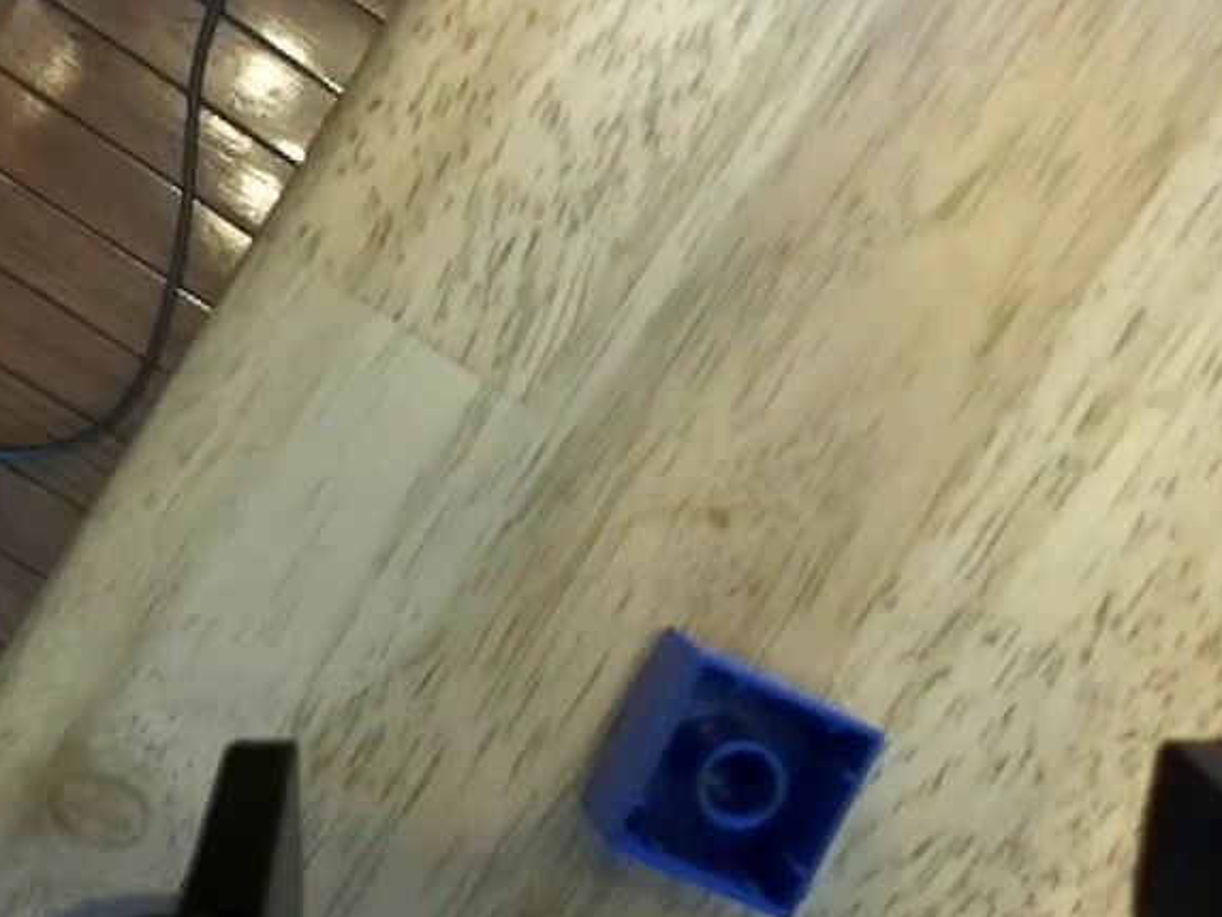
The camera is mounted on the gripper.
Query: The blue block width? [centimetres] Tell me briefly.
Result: Probably around 3.6 centimetres.
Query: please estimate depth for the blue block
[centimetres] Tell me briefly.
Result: 23.5 centimetres from the camera.
